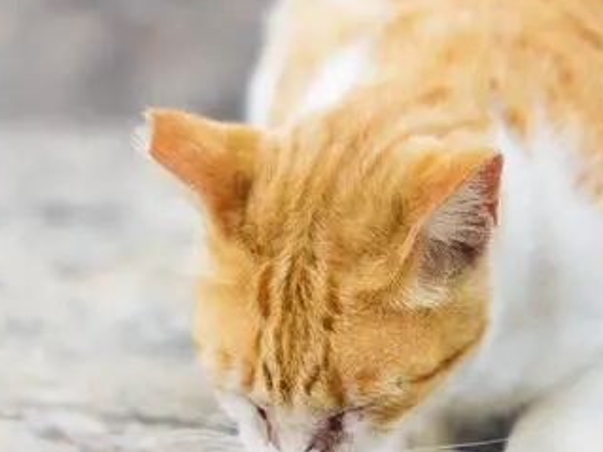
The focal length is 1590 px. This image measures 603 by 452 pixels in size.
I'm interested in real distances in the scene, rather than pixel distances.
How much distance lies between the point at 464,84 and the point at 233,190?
44cm

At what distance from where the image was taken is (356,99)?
7.83 ft

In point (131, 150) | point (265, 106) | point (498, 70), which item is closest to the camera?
point (498, 70)

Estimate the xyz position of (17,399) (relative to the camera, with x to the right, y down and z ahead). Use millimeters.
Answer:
(-505, 310, 2804)

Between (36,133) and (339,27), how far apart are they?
8.59 feet

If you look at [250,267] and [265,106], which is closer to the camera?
[250,267]

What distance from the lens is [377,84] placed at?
2449 mm

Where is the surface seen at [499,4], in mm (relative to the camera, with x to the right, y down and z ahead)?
(330, -369, 2665)

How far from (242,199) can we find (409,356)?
319 millimetres

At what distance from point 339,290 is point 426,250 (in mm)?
131

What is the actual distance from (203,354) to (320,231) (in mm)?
271

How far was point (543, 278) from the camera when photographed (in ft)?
7.76

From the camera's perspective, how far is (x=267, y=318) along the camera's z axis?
85.4 inches

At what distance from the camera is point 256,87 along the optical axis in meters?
3.42

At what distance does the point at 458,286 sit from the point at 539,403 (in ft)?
1.45

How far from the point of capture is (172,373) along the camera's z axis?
3.08 meters

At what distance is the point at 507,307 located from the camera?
2.34 metres

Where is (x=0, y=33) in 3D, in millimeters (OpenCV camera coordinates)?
(-1133, -727, 5936)

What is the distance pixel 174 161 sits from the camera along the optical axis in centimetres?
216

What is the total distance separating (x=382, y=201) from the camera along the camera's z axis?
84.1 inches

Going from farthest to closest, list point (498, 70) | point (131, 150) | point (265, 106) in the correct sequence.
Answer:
point (131, 150) → point (265, 106) → point (498, 70)

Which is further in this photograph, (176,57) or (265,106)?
(176,57)

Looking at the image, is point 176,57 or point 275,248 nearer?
point 275,248
